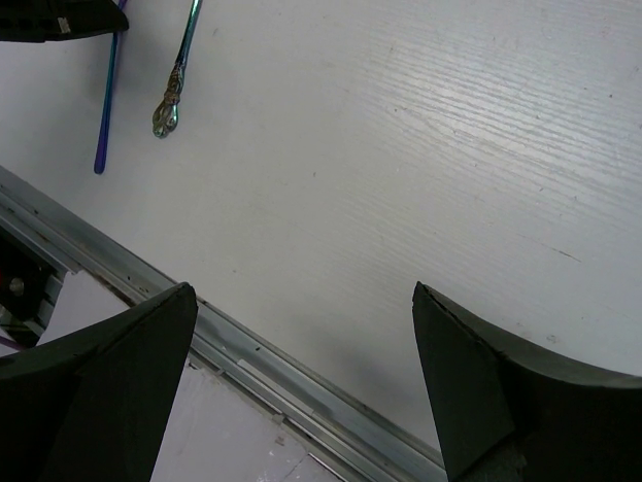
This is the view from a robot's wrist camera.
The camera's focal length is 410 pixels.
Operator: Estimate the camera's range to the point at [495, 119].
Robot: 25.2 cm
Operator: Give me the depth of the point at [541, 77].
Robot: 24.1 cm
Operator: the depth at the point at [132, 116]?
Robot: 36.0 cm
Operator: Tell me how far into the scene the point at [373, 91] sits, measured from the camera.
Robot: 27.9 cm
